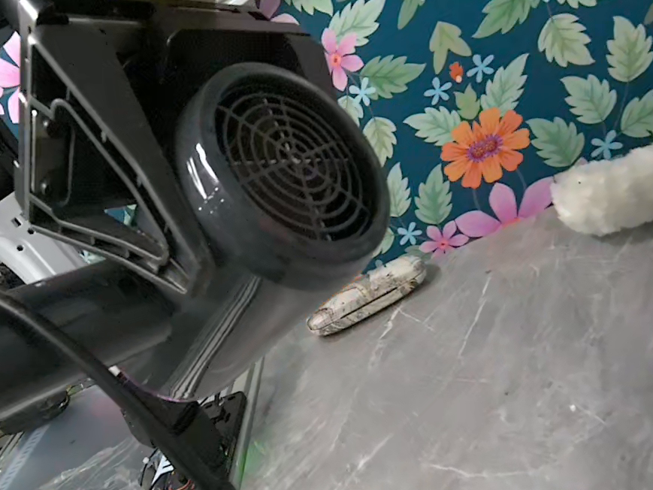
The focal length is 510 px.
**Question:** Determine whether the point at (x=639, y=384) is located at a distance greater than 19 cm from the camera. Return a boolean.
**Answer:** true

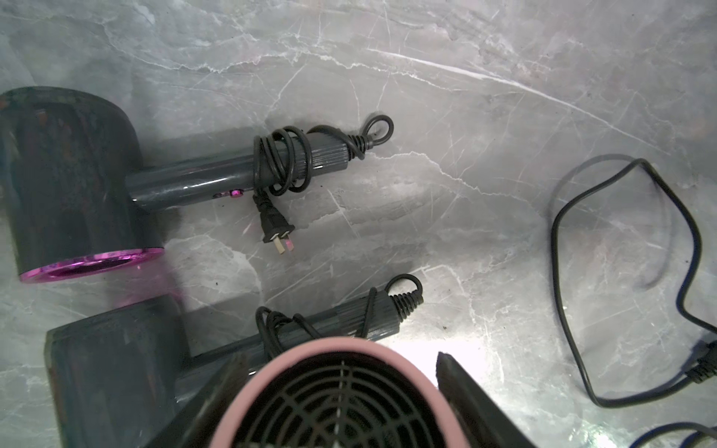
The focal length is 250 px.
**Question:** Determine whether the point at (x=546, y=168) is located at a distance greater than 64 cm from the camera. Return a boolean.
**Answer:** false

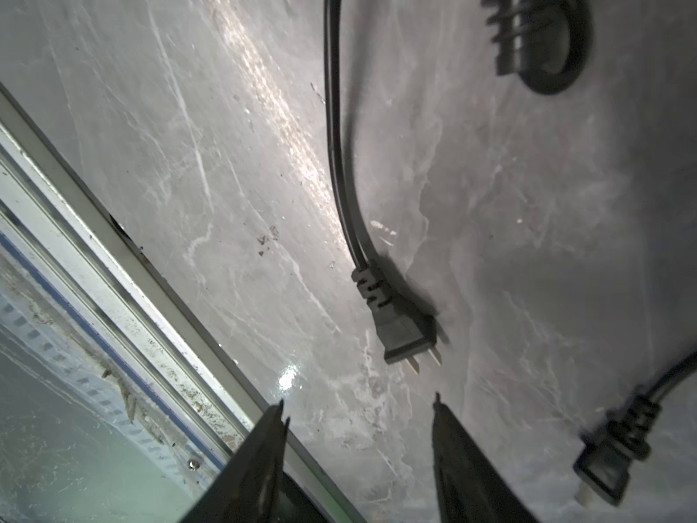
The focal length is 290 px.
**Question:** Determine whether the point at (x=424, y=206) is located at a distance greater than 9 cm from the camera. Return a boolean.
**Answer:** true

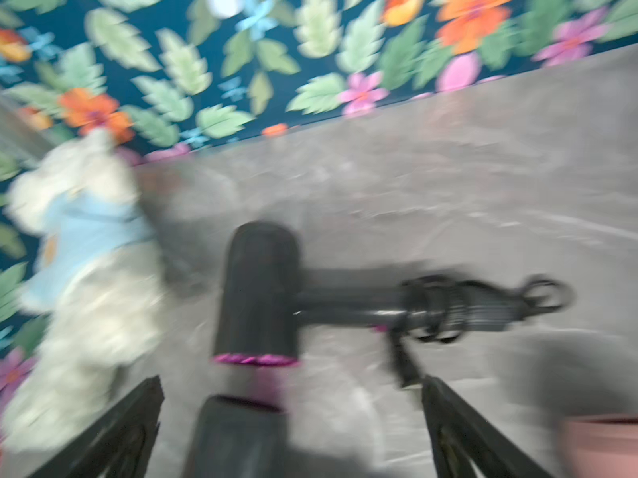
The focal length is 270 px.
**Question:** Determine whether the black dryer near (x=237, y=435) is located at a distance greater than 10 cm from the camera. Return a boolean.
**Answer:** true

